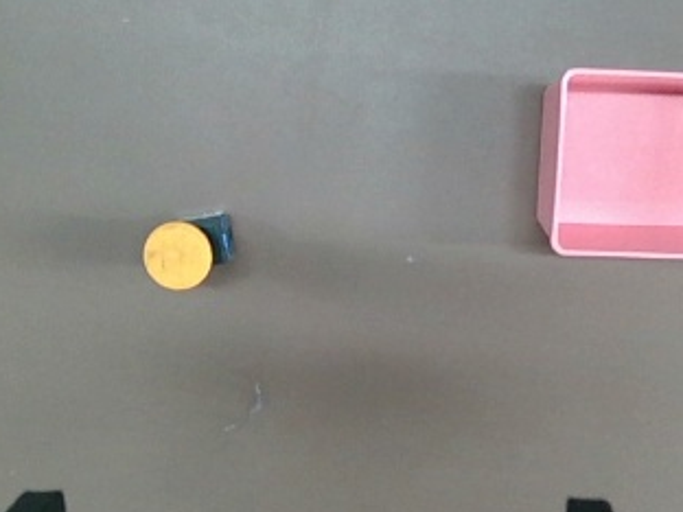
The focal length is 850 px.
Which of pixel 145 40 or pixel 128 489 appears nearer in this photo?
pixel 145 40

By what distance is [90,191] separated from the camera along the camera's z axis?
55.4cm

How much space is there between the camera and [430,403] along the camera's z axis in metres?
0.584

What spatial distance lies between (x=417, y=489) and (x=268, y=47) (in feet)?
1.039

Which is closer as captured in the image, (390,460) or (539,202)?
(539,202)

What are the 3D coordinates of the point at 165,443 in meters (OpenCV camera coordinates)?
(-0.119, 0.126, 0.587)

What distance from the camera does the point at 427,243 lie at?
56.3 cm

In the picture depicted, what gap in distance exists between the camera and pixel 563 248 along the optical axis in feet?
1.637

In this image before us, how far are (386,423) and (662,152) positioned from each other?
0.857 ft

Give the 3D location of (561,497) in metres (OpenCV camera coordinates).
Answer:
(0.155, 0.170, 0.598)

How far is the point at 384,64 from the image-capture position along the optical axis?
0.540 m

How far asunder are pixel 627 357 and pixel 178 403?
308 millimetres

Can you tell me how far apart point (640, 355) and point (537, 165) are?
0.152 metres

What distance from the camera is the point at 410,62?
0.540m

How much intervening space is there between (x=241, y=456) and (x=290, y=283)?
12.5 cm

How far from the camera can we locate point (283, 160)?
0.551 m

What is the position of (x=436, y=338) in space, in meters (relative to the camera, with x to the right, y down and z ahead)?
(0.065, 0.055, 0.575)

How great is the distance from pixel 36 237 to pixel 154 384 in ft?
0.406

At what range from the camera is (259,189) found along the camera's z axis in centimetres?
55.5

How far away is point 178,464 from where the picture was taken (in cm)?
59.0
